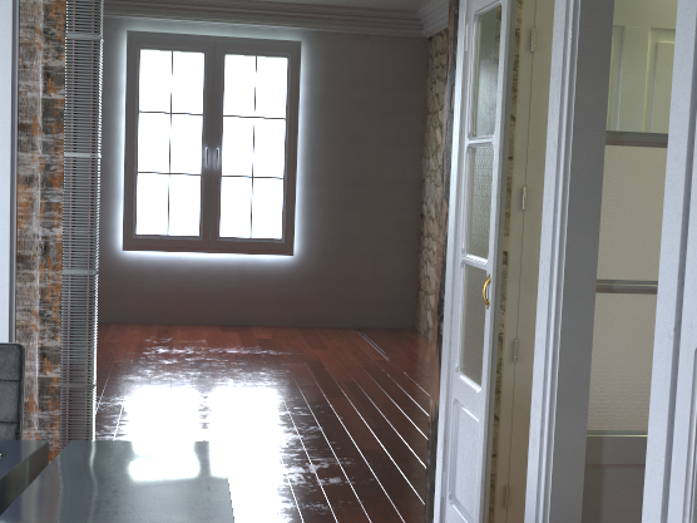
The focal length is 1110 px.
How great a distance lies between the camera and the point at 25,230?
3.81m

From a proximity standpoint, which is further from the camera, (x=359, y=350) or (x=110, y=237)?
(x=110, y=237)

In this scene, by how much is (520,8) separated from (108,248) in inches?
263

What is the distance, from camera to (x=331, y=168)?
10.5 m

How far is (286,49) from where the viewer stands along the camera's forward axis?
1026 centimetres

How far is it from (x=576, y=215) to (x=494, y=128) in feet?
2.67

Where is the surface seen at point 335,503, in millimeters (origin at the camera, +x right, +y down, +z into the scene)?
(-59, 1079, 4926)

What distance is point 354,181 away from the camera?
10589 mm

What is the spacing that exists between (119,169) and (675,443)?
849 centimetres

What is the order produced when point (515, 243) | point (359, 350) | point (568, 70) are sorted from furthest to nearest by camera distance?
point (359, 350), point (515, 243), point (568, 70)

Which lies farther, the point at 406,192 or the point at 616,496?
the point at 406,192

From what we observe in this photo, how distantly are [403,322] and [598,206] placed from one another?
7.70 m

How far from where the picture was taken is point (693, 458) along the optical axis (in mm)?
2273

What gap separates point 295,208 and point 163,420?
428 centimetres

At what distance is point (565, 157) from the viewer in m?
3.10

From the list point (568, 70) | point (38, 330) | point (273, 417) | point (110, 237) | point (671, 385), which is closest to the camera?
point (671, 385)

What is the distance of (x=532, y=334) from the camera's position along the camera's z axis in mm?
4426

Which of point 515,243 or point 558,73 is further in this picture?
point 515,243

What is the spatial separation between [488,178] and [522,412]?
1.07m

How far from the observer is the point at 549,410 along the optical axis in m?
3.15

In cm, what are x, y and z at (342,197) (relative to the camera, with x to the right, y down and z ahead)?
(-5, -61, 1058)

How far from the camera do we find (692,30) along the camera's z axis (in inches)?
90.6

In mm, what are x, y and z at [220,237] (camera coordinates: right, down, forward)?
(-1192, -219, 10327)
